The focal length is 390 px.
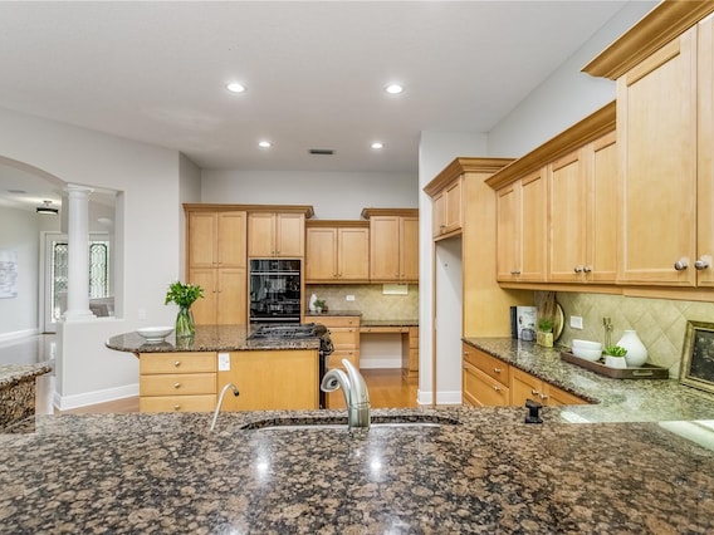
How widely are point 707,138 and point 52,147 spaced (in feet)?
17.0

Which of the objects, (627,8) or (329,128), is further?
(329,128)

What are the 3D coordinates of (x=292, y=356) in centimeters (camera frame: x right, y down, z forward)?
(-46, 63, 281)

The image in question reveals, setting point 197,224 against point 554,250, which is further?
point 197,224

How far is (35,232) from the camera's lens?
898 cm

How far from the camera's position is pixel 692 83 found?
137 centimetres

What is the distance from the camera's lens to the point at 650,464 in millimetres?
870

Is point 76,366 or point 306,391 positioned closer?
point 306,391

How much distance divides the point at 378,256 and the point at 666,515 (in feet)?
16.6

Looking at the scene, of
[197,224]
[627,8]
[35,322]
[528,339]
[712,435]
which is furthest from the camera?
[35,322]

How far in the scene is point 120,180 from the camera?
180 inches

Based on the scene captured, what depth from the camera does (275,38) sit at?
8.78 feet

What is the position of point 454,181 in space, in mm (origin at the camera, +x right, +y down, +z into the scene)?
(893, -791, 3592)

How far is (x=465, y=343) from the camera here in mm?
3311

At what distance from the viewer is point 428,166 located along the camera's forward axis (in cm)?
440

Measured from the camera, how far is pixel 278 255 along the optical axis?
215 inches

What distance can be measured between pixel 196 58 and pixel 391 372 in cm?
454

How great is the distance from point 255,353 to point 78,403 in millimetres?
2869

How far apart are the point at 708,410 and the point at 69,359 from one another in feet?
17.3

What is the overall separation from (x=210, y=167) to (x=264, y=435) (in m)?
5.54

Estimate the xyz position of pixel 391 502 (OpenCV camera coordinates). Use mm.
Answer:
(62, 420, 700)

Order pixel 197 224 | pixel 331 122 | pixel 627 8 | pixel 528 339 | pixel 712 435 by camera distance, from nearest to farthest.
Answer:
1. pixel 712 435
2. pixel 627 8
3. pixel 528 339
4. pixel 331 122
5. pixel 197 224

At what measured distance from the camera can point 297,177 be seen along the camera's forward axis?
607cm
